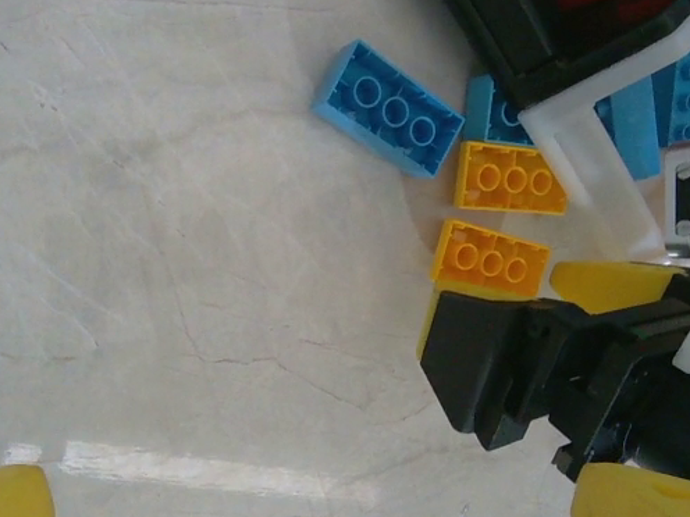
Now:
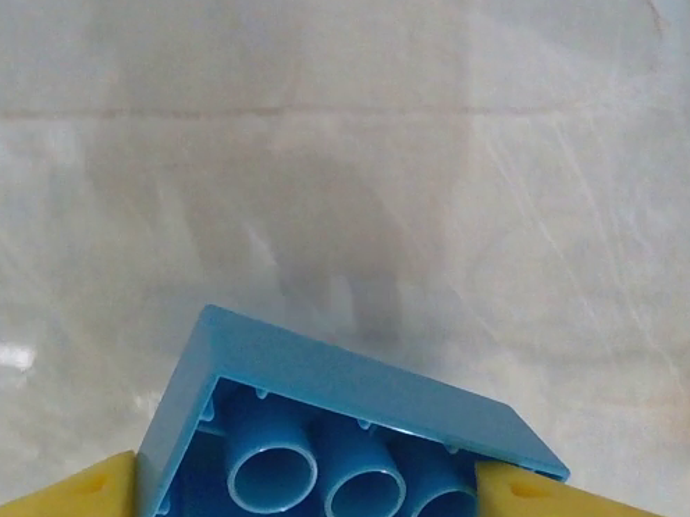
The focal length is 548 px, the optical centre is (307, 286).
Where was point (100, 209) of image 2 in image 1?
[149, 38]
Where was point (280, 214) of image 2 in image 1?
[220, 46]
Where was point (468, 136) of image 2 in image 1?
[294, 19]
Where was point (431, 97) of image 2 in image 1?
[277, 2]
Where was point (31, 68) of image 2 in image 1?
out of view
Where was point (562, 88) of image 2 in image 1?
[329, 1]
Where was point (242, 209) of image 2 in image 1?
[205, 43]
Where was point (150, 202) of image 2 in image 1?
[168, 37]
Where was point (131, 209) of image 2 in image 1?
[161, 39]
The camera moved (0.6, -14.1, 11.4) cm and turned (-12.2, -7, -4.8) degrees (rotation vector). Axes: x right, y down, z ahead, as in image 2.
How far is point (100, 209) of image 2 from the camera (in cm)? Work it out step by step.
Same point in image 1: (149, 38)
Lens distortion: small
With the camera's turn undone = (149, 38) rotated by (12.2, 7, 4.8) degrees = (232, -122)
Parallax in y = -122 − 209 = -331 px
Pixels from centre = -122 − 286 = -408 px
Depth = (focal length × move down − pixels from centre × move ahead) ÷ parallax = (548 × (-14.1) − (-408) × 11.4) ÷ (-331) = (-7726.8 − (-4651.2)) ÷ (-331) = -3075.6 ÷ (-331) = 9.3 cm
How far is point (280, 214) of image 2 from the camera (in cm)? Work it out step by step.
Same point in image 1: (220, 46)
Lens distortion: small
With the camera's turn undone = (220, 46) rotated by (12.2, 7, 4.8) degrees = (309, -111)
Parallax in y = -111 − 214 = -325 px
Pixels from centre = -111 − 286 = -397 px
Depth = (focal length × move down − pixels from centre × move ahead) ÷ parallax = (548 × (-14.1) − (-397) × 11.4) ÷ (-325) = (-7726.8 − (-4525.8)) ÷ (-325) = -3201 ÷ (-325) = 9.8 cm
